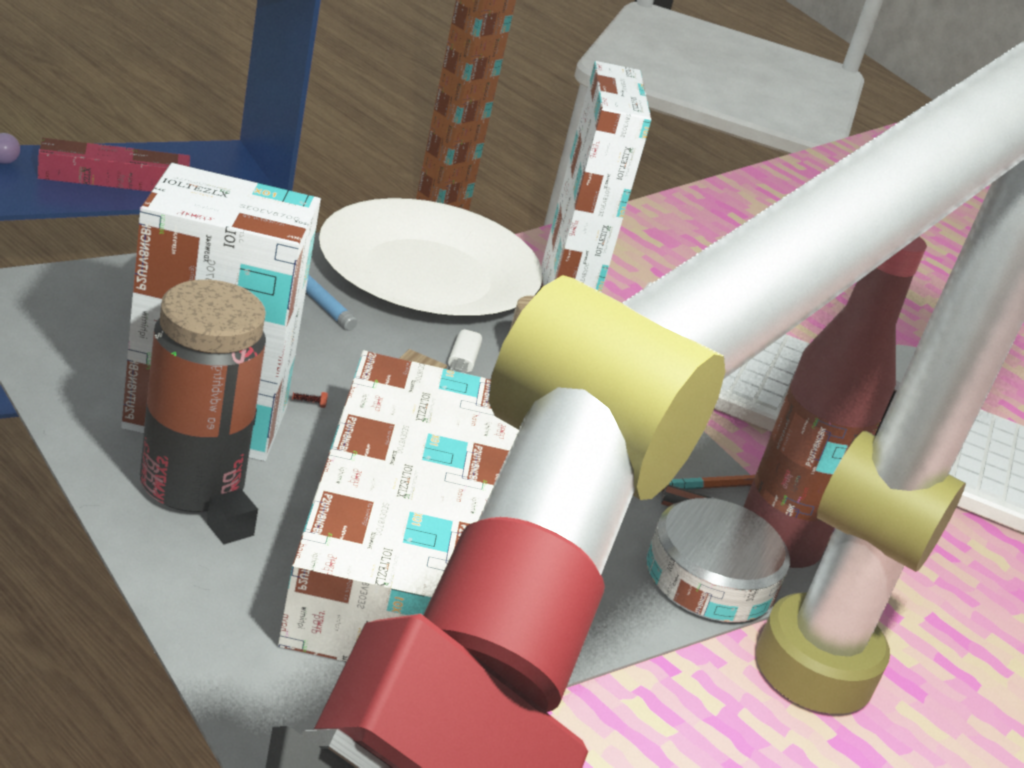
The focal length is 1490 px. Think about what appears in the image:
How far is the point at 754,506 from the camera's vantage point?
968 mm

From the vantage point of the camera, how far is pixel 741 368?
1141 millimetres

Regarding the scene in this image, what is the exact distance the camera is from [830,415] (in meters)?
0.906

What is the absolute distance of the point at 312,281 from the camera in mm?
1116

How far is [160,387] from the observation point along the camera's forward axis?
0.842m

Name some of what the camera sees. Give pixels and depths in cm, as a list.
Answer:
- can (717,560): 90.2 cm
- box (598,176): 107.1 cm

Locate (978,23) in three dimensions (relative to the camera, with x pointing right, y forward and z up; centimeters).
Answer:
(119.9, 381.9, 92.7)

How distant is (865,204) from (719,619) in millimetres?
401

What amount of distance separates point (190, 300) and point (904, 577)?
0.502 m

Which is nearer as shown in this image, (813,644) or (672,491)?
(813,644)

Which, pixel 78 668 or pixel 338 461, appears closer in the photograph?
pixel 338 461

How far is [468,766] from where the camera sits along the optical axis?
0.424 metres

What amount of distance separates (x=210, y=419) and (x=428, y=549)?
0.148 meters

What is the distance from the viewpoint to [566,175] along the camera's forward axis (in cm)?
116.2

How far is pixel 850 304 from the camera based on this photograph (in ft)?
2.926

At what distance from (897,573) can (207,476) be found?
39.9 centimetres

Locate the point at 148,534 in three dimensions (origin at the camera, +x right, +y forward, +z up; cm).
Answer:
(-21.2, 86.5, -8.8)

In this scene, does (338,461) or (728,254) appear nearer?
(728,254)
